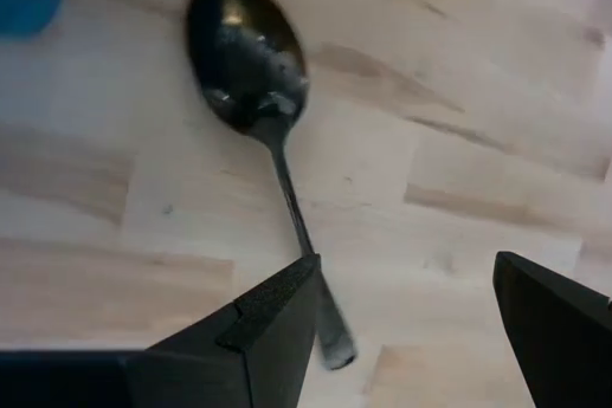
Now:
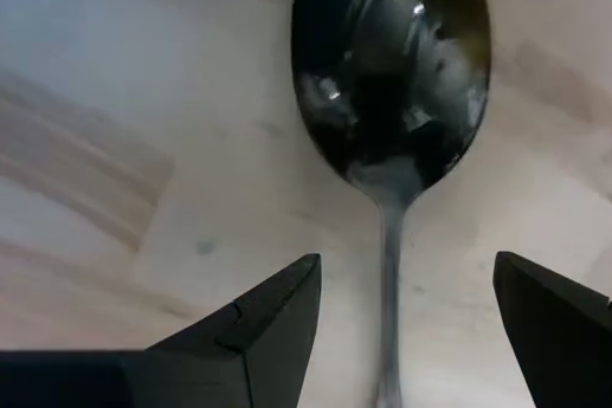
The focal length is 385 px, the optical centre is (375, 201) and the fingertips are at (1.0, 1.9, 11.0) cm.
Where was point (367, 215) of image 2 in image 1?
[263, 162]
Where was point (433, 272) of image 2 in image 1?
[320, 189]
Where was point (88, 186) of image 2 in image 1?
[75, 186]
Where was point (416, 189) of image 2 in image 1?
[284, 130]
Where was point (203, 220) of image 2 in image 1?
[161, 191]
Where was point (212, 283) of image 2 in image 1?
[179, 235]
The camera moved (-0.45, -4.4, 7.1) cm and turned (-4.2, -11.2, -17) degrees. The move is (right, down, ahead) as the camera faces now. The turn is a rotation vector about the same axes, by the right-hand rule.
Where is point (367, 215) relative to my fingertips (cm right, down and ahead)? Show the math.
Match in image 1: (263, 162)
Lens distortion: small
Without the rotation = (263, 162) rotated by (4.2, 11.2, 17) degrees = (359, 116)
Parallax in y = 116 - 215 = -99 px
Pixels from centre = 116 - 201 = -85 px
Depth = (focal length * move down - pixels from centre * move ahead) / parallax = (385 * (-4.4) - (-85) * 7.1) / (-99) = (-1694 - (-603.5)) / (-99) = -1090.5 / (-99) = 11.0 cm
Right of the camera = (x - centre x) * depth / focal length = (367 - 375) * 11.0 / 385 = -0.2 cm
Down from the camera = (y - centre y) * depth / focal length = (215 - 201) * 11.0 / 385 = 0.4 cm
Offset = (right, down, depth) - fingertips = (-0.2, 0.4, 11.0) - (1.0, 1.9, 11.0) = (-1.2, -1.5, 0.0) cm
Would the fingertips close on that exact spot? maybe
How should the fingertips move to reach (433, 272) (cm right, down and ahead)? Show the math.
Match in image 1: (320, 189)
Lens distortion: small
Without the rotation = (320, 189) rotated by (4.2, 11.2, 17) degrees = (405, 157)
Parallax in y = 157 - 272 = -115 px
Pixels from centre = 157 - 201 = -44 px
Depth = (focal length * move down - pixels from centre * move ahead) / parallax = (385 * (-4.4) - (-44) * 7.1) / (-115) = (-1694 - (-312.4)) / (-115) = -1381.6 / (-115) = 12.0 cm
Right of the camera = (x - centre x) * depth / focal length = (433 - 375) * 12.0 / 385 = 1.8 cm
Down from the camera = (y - centre y) * depth / focal length = (272 - 201) * 12.0 / 385 = 2.2 cm
Offset = (right, down, depth) - fingertips = (1.8, 2.2, 12.0) - (1.0, 1.9, 11.0) = (0.8, 0.3, 1.0) cm
Would the fingertips close on that exact spot? maybe
